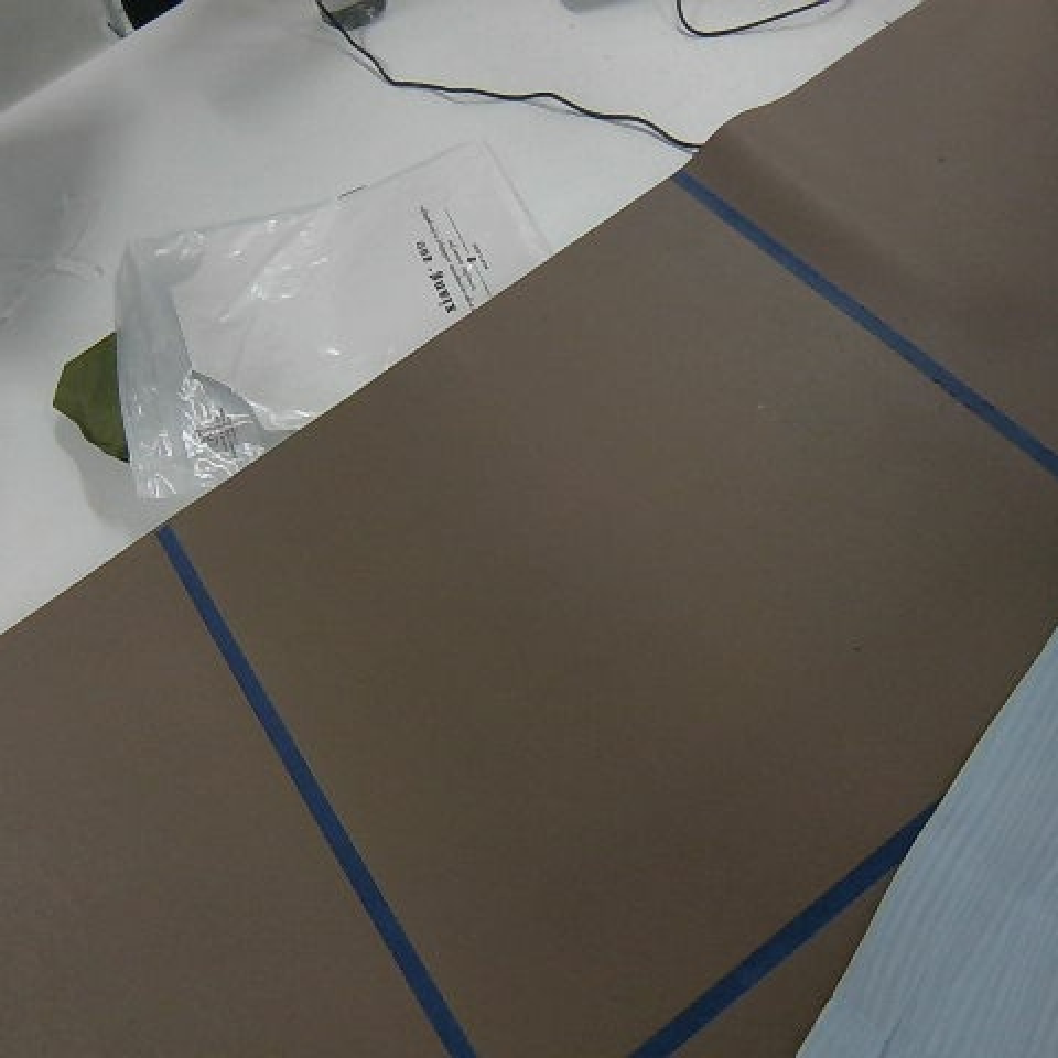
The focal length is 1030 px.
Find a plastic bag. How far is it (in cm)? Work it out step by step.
Location: (254, 325)
Opposite edges: (119, 381), (546, 254)
Apparent span = sqrt((546 - 119)^2 + (381 - 254)^2) = 445 px
True span ≈ 34.2 cm
Depth = focal length * true span / apparent span = 1030 * 34.2 / 445 = 79.2 cm
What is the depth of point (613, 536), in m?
0.559
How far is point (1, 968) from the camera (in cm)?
51.2
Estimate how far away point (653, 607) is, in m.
0.534
